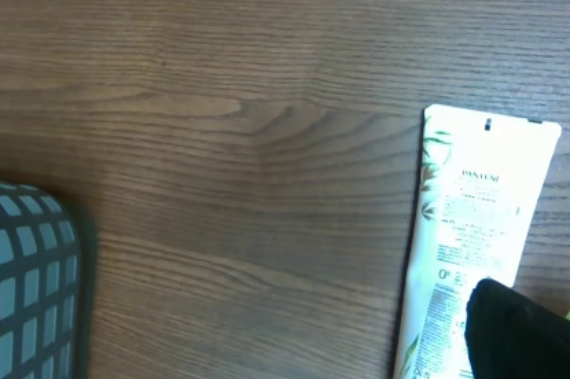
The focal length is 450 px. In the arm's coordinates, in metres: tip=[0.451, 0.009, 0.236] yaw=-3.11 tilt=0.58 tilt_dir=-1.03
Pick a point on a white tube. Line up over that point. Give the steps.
White tube: at (488, 151)
Going straight down, the gripper lands at: (324, 207)
Error right in the image: about 0.102 m
Error up in the image: about 0.040 m
Image right, in the arm's axes = (cos(yaw), sin(yaw)) = (cos(-3.11), sin(-3.11)) = (-1.000, -0.032)
Image up, in the arm's axes = (-sin(yaw), cos(yaw)) = (0.032, -1.000)
Move = error right * image right + error up * image up = 0.102 * (-1.000, -0.032) + 0.040 * (0.032, -1.000) = (-0.101, -0.043) m
New position = tip + move = (0.451, 0.009) + (-0.101, -0.043) = (0.350, -0.034) m
Length of the move = sqrt((-0.101)^2 + (-0.043)^2) = 0.110 m
Already lined up (within 0.02 m)? 0.110 >= 0.02, so no
